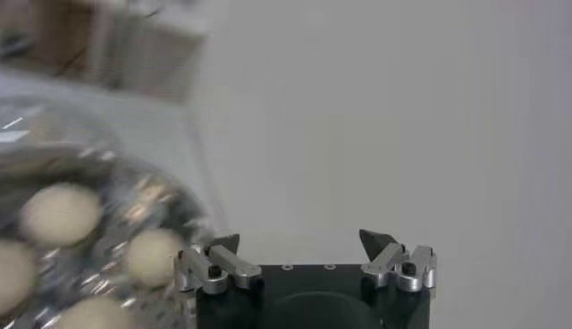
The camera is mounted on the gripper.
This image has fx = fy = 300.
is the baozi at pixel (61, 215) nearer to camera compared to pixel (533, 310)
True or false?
False.

